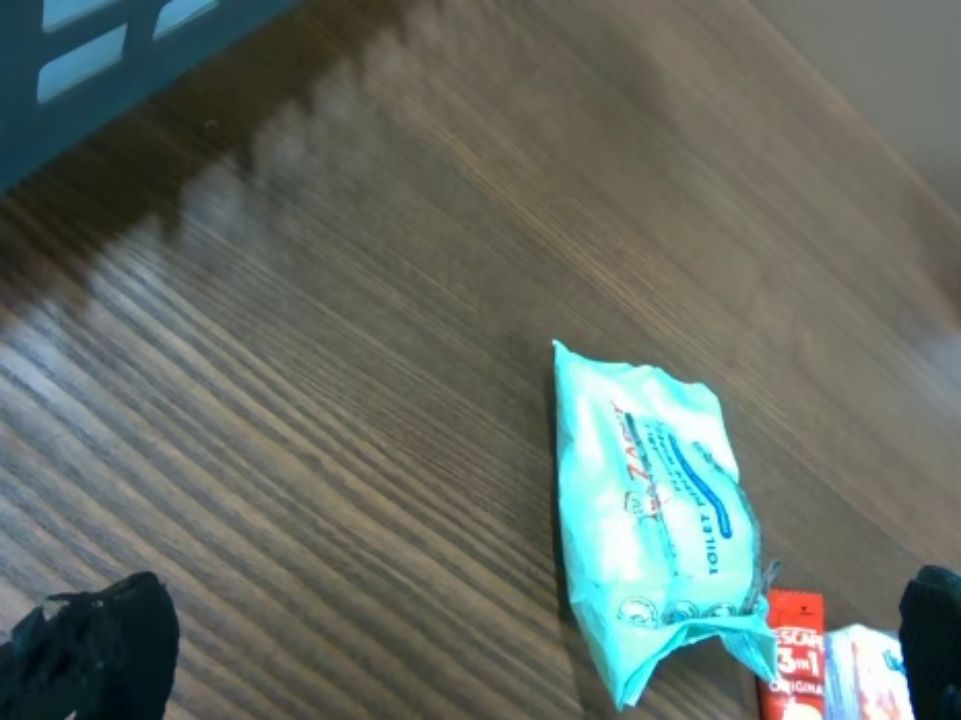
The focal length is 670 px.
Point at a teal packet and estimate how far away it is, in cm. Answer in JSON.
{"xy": [660, 527], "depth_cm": 20.8}
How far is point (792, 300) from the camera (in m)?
0.38
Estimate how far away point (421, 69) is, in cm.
29.3
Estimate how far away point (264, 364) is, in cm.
20.2
